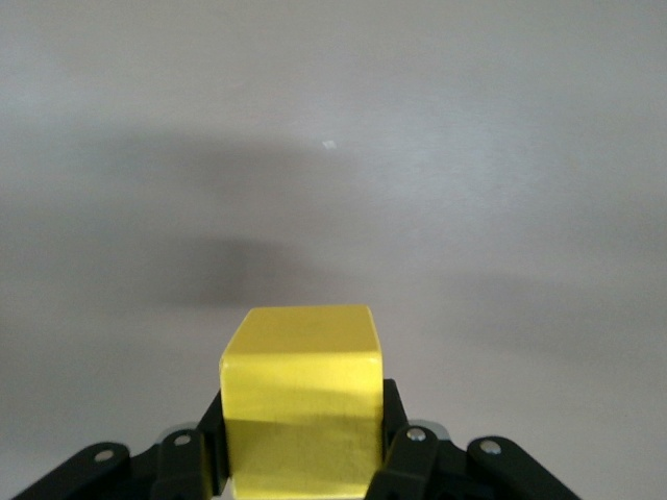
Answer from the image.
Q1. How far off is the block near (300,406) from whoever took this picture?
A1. 12.2 cm

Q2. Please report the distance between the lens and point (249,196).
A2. 30.4 cm

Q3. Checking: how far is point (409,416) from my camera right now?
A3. 34.3 cm

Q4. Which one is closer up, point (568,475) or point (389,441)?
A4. point (389,441)

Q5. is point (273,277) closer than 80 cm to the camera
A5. yes

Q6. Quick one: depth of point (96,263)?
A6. 31.4 cm

